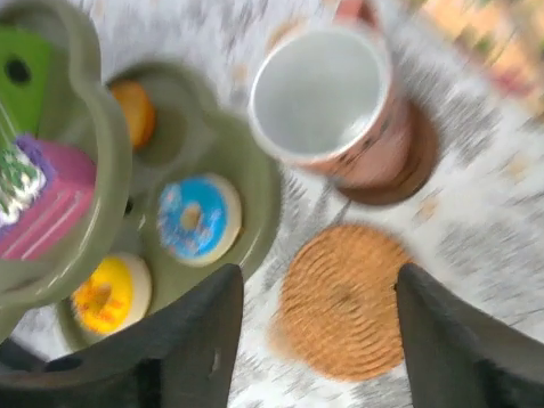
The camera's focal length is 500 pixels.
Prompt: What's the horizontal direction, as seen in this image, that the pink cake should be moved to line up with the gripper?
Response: right

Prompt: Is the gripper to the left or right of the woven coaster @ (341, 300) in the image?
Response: left

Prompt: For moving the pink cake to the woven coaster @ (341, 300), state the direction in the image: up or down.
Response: down

